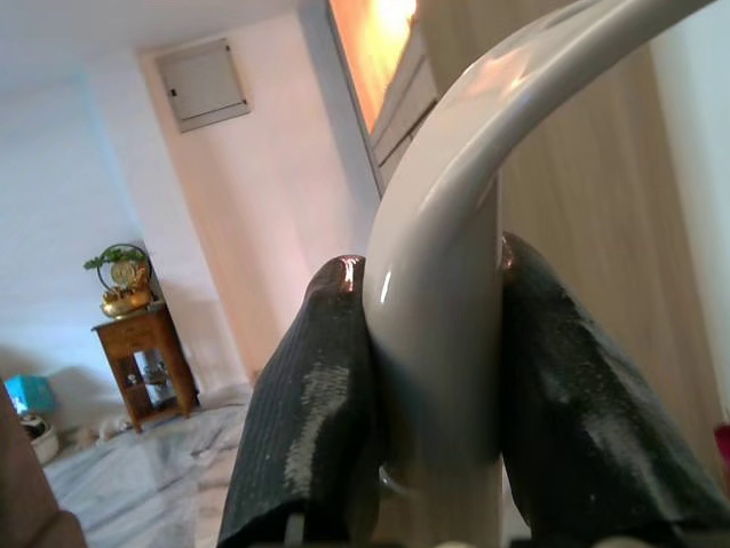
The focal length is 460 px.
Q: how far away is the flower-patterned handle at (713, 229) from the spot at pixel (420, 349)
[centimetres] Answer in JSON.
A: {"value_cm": null}
Q: In terms of distance to the camera, which is greater: the spot at pixel (688, 156) or the spot at pixel (405, 468)? Answer in JSON.
A: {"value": "spot at pixel (688, 156)"}
Q: How far off is the spot at pixel (660, 260) from whoever took this picture, in centimetres? Answer in JSON.
A: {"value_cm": 91.2}
Q: Locate the dustpan handle and estimate the distance from the camera (centimetres). Answer in JSON.
A: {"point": [455, 286], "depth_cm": 6.2}
